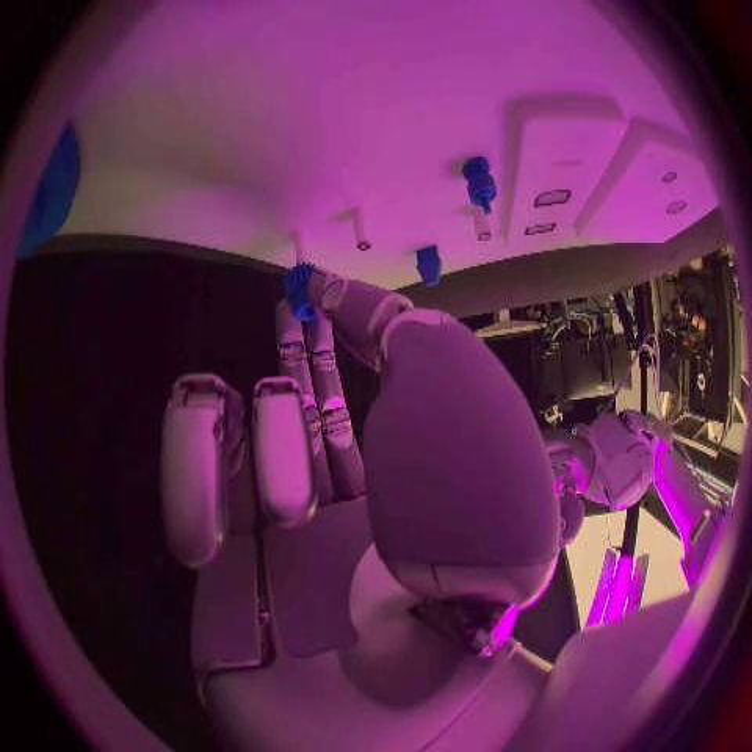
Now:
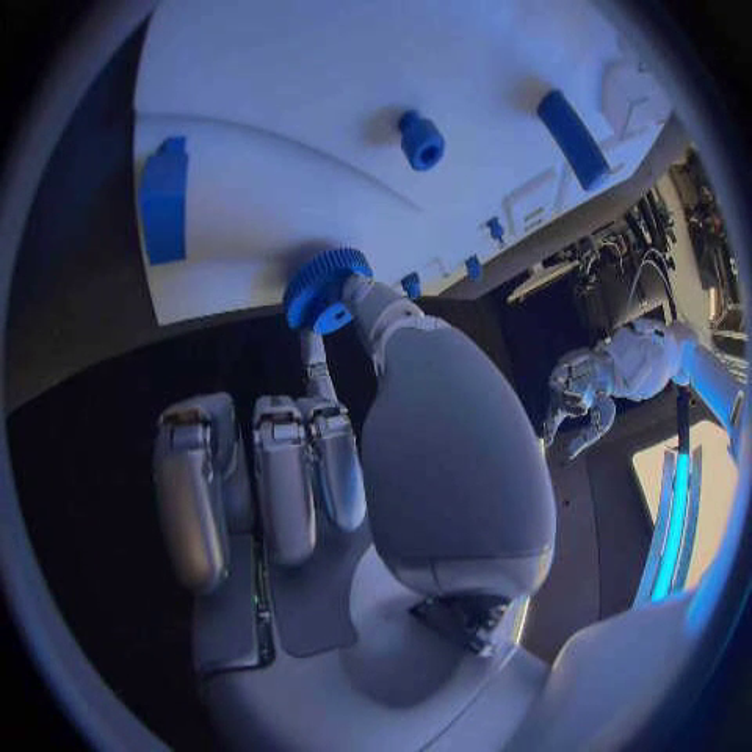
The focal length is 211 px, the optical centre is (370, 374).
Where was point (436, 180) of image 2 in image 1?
out of view
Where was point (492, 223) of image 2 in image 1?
[476, 168]
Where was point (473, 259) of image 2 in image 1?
[431, 250]
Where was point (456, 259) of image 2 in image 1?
[400, 236]
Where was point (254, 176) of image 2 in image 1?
out of view
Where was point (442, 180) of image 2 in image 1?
out of view
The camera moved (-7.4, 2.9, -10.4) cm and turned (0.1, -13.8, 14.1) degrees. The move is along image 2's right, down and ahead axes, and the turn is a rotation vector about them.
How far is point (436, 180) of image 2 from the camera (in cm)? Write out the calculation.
Same point in image 1: out of view, so can't triangulate
Depth by eye ≈ 9.1 cm
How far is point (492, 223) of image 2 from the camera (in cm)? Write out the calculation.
Same point in image 1: (476, 168)
Lens distortion: too large to triangulate
Depth by eye ≈ 16.7 cm
